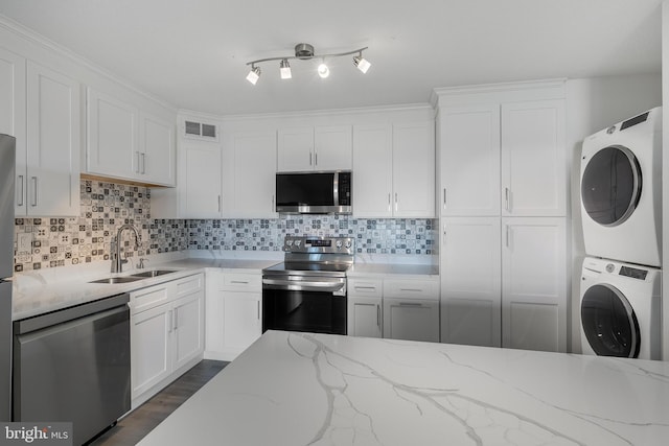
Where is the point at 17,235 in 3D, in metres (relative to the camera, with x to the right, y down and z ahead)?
(-1.93, 0.08, 2.12)

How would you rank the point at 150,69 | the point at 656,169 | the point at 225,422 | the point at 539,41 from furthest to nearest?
1. the point at 150,69
2. the point at 539,41
3. the point at 656,169
4. the point at 225,422

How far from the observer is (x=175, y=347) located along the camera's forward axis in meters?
2.74

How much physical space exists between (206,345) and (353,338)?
2.46 metres

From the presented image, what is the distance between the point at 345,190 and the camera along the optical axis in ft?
10.3

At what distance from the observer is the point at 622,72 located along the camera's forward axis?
246 centimetres

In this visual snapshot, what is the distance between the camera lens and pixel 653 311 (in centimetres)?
162

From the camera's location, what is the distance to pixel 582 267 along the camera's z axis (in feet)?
7.20

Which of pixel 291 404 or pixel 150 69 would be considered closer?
pixel 291 404

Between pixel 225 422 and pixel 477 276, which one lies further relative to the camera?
pixel 477 276

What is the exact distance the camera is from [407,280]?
2.82m

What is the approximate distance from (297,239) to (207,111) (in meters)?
1.51

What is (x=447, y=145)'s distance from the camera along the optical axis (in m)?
2.77

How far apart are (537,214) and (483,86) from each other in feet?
3.46

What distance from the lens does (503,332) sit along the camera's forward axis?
2654 mm

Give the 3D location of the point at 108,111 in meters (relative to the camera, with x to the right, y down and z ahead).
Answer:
(-1.62, -0.80, 2.50)

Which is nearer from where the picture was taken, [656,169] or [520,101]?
[656,169]

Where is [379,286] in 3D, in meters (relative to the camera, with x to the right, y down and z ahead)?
(0.37, 0.52, 2.87)

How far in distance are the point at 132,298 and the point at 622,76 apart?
148 inches

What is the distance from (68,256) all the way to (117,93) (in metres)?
1.23

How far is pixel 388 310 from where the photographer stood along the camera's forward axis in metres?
2.84

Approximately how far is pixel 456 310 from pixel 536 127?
1.51 metres

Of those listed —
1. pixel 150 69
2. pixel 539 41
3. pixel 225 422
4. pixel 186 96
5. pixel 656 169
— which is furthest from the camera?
pixel 186 96
